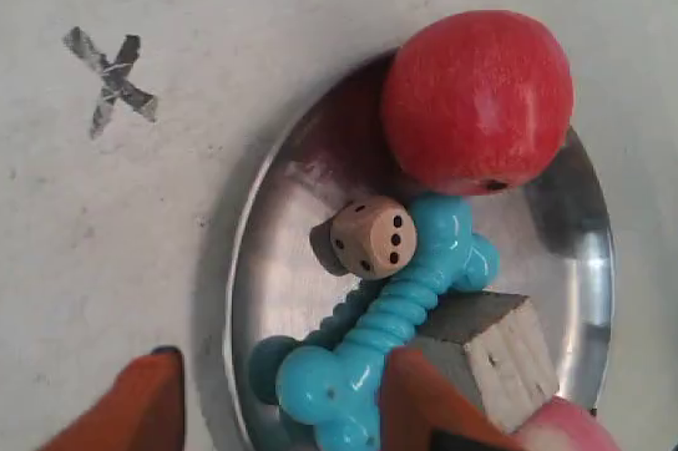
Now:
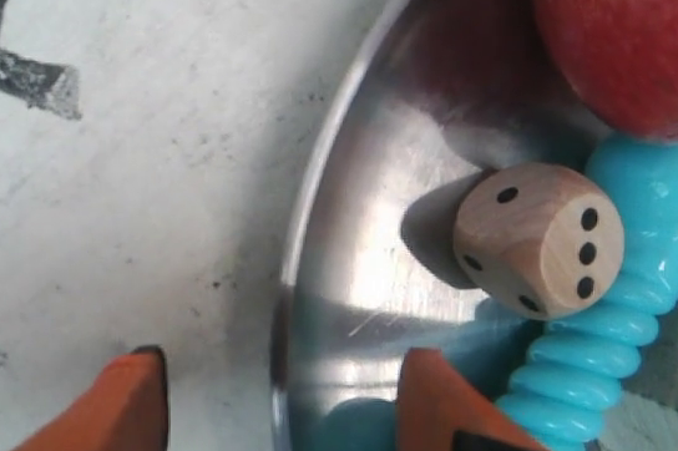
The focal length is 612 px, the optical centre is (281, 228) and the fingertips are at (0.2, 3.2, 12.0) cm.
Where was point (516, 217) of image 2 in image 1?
[362, 216]
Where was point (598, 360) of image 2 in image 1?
[405, 311]
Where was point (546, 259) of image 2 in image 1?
[374, 236]
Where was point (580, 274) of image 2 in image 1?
[391, 250]
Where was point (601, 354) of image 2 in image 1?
[406, 308]
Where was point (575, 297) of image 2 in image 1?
[388, 261]
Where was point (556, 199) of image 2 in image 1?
[381, 207]
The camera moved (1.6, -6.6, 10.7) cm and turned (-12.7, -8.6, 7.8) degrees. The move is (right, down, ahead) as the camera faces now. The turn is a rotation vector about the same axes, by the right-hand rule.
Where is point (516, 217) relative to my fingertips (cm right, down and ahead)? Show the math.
Same point in image 1: (362, 216)
Lens distortion: small
With the camera's turn undone = (362, 216) rotated by (12.7, 8.6, -7.8) degrees = (450, 57)
Parallax in y = 57 - 217 = -160 px
Pixels from centre = 57 - 228 = -171 px
Depth = (focal length * move down - pixels from centre * move ahead) / parallax = (612 * (-6.6) - (-171) * 10.7) / (-160) = (-4039.2 - (-1829.7)) / (-160) = -2209.5 / (-160) = 13.8 cm
Right of the camera = (x - centre x) * depth / focal length = (516 - 281) * 13.8 / 612 = 5.3 cm
Down from the camera = (y - centre y) * depth / focal length = (217 - 228) * 13.8 / 612 = -0.2 cm
From the fingertips = (right, down, depth) - fingertips = (5.3, -0.2, 13.8) - (0.2, 3.2, 12.0) = (5.1, -3.4, 1.8) cm
Between the fingers? no
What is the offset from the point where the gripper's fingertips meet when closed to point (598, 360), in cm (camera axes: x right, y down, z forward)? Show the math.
Same point in image 1: (405, 311)
Lens distortion: small
With the camera's turn undone = (405, 311) rotated by (12.7, 8.6, -7.8) degrees = (505, 151)
Parallax in y = 151 - 360 = -209 px
Pixels from centre = 151 - 228 = -77 px
Depth = (focal length * move down - pixels from centre * move ahead) / parallax = (612 * (-6.6) - (-77) * 10.7) / (-209) = (-4039.2 - (-823.9)) / (-209) = -3215.3 / (-209) = 15.4 cm
Right of the camera = (x - centre x) * depth / focal length = (598 - 281) * 15.4 / 612 = 8.0 cm
Down from the camera = (y - centre y) * depth / focal length = (360 - 228) * 15.4 / 612 = 3.3 cm
From the fingertips = (right, down, depth) - fingertips = (8.0, 3.3, 15.4) - (0.2, 3.2, 12.0) = (7.8, 0.1, 3.4) cm
Between the fingers? no
